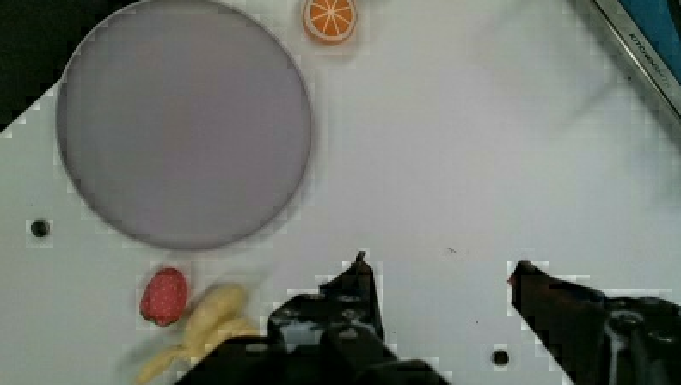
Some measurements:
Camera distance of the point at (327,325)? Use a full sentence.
The z-distance from the camera to the point at (327,325) is 4.6 inches.
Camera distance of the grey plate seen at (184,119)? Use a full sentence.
The z-distance from the camera to the grey plate seen at (184,119) is 21.1 inches.
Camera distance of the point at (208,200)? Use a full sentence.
The z-distance from the camera to the point at (208,200) is 21.4 inches.
